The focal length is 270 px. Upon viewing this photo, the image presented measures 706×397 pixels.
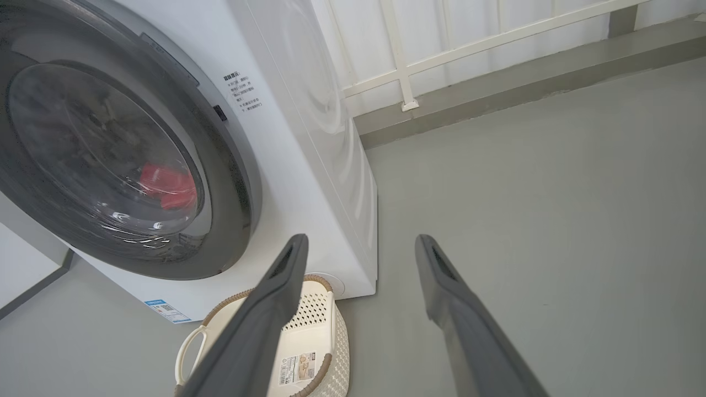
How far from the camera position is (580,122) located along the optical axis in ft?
2.876

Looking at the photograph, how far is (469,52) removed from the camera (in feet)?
3.790

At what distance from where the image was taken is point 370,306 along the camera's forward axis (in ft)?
2.084

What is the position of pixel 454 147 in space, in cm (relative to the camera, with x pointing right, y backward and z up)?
(39.0, -103.5, 28.4)

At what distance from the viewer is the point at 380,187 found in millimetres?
999

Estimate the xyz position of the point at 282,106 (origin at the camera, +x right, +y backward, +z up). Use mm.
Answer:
(-97, -368, 158)

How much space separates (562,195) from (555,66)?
2.483ft

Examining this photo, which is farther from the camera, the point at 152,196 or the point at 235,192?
the point at 152,196

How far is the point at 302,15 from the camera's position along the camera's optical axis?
0.562 m

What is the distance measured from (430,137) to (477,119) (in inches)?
8.16

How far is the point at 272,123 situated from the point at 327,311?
30.9 cm

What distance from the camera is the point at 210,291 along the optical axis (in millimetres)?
657

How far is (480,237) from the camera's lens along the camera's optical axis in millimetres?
676

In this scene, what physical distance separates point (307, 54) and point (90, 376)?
1100 mm

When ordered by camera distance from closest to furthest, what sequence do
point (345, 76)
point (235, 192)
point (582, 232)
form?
point (235, 192), point (582, 232), point (345, 76)

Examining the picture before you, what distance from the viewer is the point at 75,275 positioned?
1429 mm

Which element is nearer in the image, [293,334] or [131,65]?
[131,65]

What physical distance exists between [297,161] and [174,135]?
165 millimetres

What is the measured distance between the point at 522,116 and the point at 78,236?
1374 mm

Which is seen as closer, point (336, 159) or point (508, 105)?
point (336, 159)

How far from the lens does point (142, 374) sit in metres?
0.723

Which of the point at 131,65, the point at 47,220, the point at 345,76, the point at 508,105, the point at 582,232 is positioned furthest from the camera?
the point at 345,76

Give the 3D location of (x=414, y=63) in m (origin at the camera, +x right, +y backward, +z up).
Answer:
(0.277, -1.207, 0.711)
